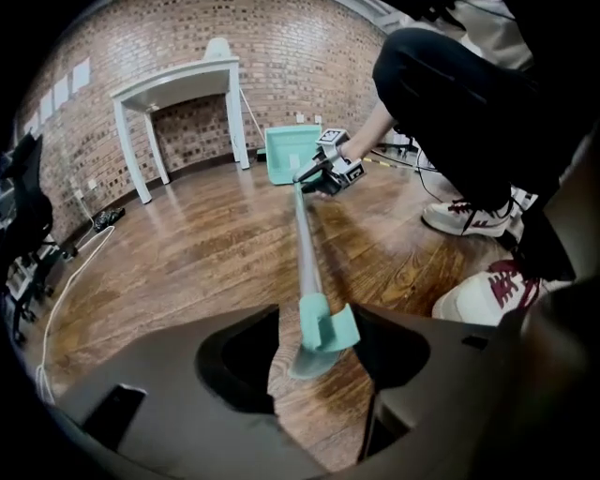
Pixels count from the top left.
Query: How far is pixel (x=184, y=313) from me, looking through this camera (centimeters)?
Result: 15.5
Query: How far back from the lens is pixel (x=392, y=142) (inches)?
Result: 89.5
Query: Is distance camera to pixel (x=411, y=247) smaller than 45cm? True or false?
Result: True
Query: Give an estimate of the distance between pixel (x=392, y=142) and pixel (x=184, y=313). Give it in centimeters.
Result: 349.9
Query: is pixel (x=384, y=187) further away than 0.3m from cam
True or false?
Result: True
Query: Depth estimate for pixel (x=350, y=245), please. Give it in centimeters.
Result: 25.8
